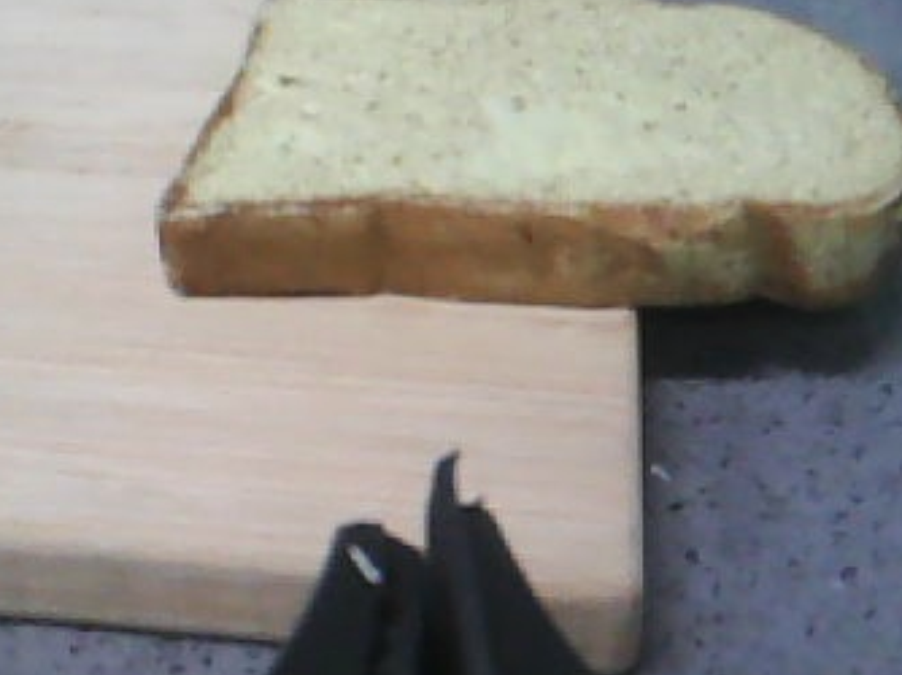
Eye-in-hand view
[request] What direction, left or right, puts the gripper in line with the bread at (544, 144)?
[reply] I'd say right.
